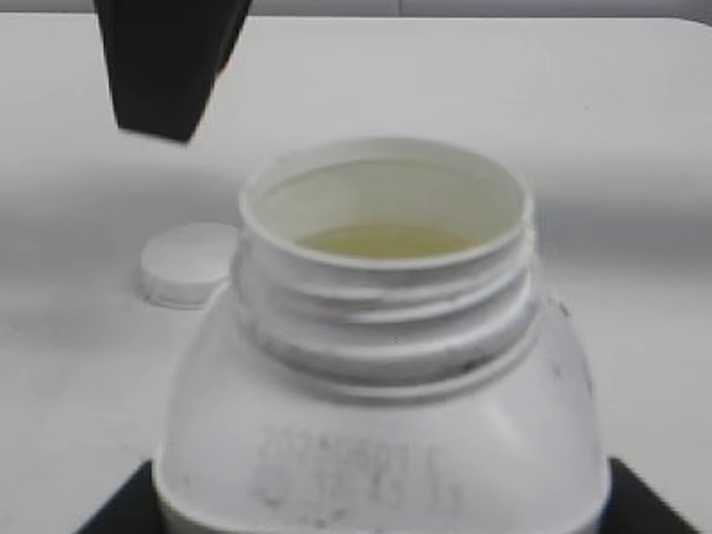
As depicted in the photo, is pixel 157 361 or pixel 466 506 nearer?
pixel 466 506

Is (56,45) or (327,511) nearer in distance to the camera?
(327,511)

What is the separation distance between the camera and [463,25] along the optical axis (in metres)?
0.549

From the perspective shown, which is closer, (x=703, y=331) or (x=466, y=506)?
(x=466, y=506)

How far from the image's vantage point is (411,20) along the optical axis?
1.838ft

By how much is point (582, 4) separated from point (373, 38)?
137 mm

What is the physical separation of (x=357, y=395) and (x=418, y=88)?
38.2 centimetres

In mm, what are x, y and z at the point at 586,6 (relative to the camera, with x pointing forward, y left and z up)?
(557, -146, 165)

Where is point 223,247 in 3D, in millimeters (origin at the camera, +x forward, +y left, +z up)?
(324, 49, 7)

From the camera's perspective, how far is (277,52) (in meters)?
0.514

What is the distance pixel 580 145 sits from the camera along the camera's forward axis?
15.84 inches

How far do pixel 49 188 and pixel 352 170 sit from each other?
29.9 cm

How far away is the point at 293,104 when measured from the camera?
1.466 feet

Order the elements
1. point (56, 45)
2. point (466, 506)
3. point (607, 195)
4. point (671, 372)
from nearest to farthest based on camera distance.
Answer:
point (466, 506)
point (671, 372)
point (607, 195)
point (56, 45)

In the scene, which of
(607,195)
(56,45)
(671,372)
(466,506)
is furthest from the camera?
(56,45)

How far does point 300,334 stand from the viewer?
9.8cm

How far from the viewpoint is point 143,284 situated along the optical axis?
0.312 meters

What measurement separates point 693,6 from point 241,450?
1.758 ft

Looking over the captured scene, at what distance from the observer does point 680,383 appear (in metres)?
0.263

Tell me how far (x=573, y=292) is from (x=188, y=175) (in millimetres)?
175

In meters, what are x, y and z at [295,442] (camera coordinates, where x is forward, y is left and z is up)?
(0.099, 0.007, -0.020)

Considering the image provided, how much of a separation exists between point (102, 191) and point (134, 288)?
78mm

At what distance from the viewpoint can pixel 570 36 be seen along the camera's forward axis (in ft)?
1.729
